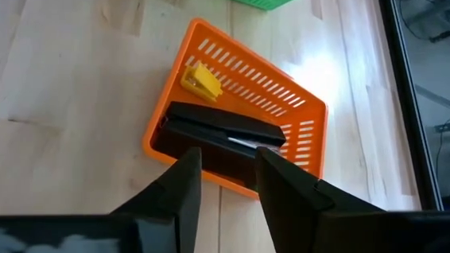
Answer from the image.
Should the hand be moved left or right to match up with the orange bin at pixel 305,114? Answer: Right
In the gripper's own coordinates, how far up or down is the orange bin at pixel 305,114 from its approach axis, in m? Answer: 0.032 m down
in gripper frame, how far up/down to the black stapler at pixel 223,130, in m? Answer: 0.028 m down
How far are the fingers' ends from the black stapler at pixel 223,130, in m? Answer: Approx. 0.101 m
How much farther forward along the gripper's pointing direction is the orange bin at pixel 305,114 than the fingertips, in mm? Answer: Approx. 144 mm
